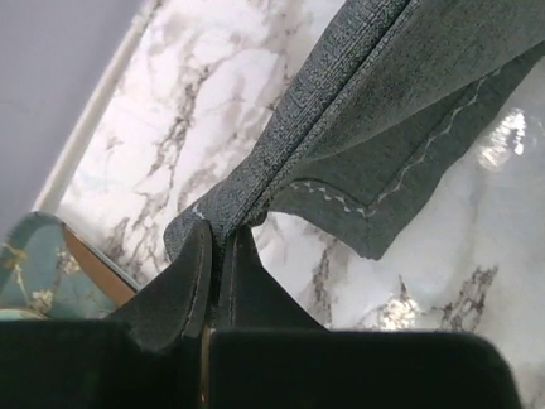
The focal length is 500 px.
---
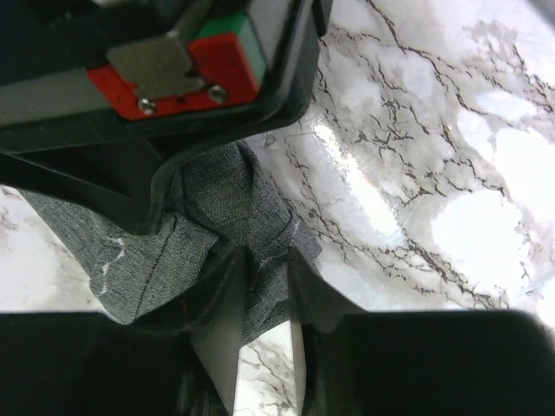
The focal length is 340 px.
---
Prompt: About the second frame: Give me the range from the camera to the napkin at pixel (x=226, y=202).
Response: 15.5 centimeters

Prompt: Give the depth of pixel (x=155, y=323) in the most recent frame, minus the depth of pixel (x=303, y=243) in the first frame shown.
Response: -28.8 centimeters

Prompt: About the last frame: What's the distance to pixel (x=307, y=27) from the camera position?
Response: 5.5 centimeters

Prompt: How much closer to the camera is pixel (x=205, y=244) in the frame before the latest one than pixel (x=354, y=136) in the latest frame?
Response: 3.7 centimeters

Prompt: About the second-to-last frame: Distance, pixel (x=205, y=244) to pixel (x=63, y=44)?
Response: 33.5 centimeters

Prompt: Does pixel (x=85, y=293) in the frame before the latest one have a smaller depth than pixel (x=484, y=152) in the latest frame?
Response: no

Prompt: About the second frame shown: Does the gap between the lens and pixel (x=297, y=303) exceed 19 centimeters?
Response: no

